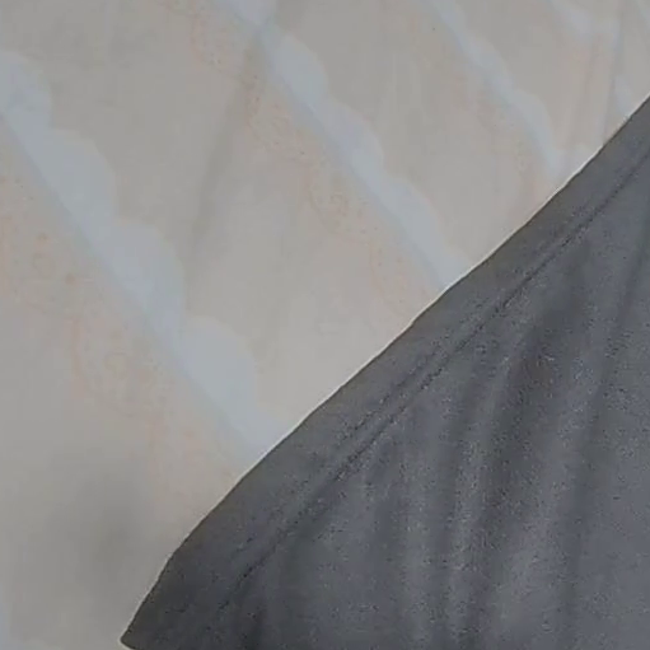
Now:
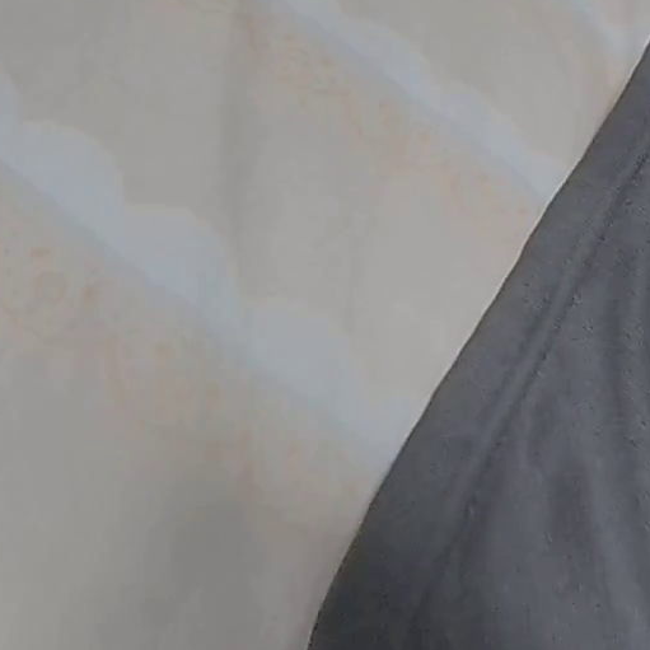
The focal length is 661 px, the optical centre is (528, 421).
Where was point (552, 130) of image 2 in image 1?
[469, 230]
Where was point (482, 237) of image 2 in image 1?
[382, 306]
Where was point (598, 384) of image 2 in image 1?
[441, 443]
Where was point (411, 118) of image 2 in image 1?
[353, 197]
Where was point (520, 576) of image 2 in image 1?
[337, 573]
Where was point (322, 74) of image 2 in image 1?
[293, 145]
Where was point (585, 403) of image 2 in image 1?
[426, 455]
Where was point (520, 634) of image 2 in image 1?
[326, 616]
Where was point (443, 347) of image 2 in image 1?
[325, 385]
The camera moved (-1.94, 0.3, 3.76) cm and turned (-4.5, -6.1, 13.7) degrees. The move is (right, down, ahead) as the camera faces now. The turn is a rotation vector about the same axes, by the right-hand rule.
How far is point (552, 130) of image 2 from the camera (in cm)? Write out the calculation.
In image 1: (469, 230)
Lens distortion: too large to triangulate
Estimated depth ≈ 16.5 cm
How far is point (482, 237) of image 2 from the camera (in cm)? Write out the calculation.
In image 1: (382, 306)
Lens distortion: small
Without the rotation = (382, 306) rotated by (4.5, 6.1, -13.7) degrees = (423, 285)
Shift in x = 423 − 482 = -59 px
Pixels from centre = 423 − 528 = -105 px
Depth = (focal length × move right − pixels from centre × move ahead) ÷ shift = (661 × (-1.94) − (-105) × 3.76) ÷ (-59) = (-1282.34 − (-394.8)) ÷ (-59) = -887.54 ÷ (-59) = 15.0 cm
